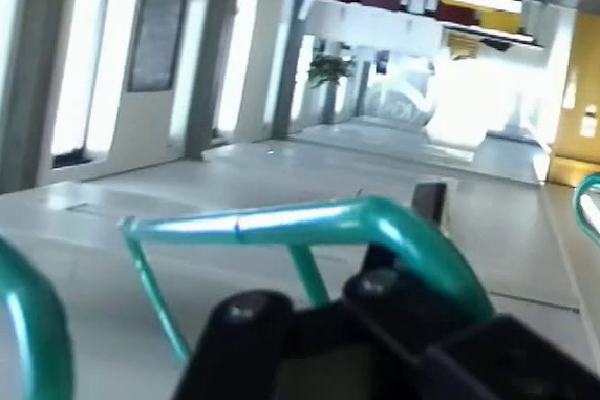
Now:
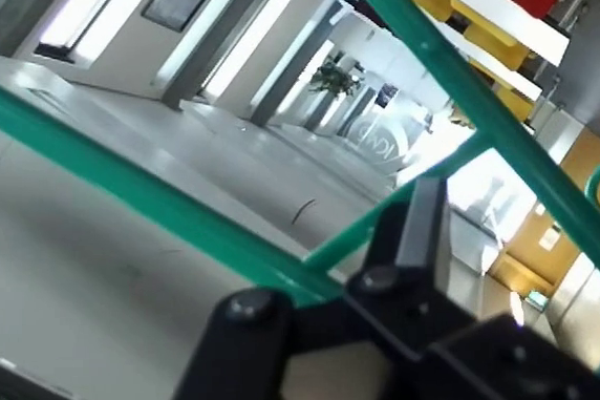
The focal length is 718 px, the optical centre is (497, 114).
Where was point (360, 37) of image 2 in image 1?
[334, 19]
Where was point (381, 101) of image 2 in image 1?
[380, 68]
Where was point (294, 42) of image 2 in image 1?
[276, 50]
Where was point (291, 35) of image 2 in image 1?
[270, 44]
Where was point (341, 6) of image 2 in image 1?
out of view
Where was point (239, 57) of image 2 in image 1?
[234, 86]
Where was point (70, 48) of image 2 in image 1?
[82, 149]
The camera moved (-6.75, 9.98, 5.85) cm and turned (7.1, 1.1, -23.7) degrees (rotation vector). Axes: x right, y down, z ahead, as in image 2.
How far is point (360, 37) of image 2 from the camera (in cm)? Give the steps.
Match in image 1: (334, 19)
Lens distortion: small
Corrected for the turn = (334, 19) rotated by (-7.1, -1.1, 23.7) degrees = (356, 46)
Parallax in y = 46 - 37 = 9 px, too small to triangulate
Depth by eye: about 794.8 cm
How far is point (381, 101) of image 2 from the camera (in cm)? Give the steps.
Match in image 1: (380, 68)
Lens distortion: small
Corrected for the turn = (380, 68) rotated by (-7.1, -1.1, 23.7) degrees = (377, 109)
Parallax in y = 109 - 101 = 8 px, too small to triangulate
Depth by eye: about 813.0 cm
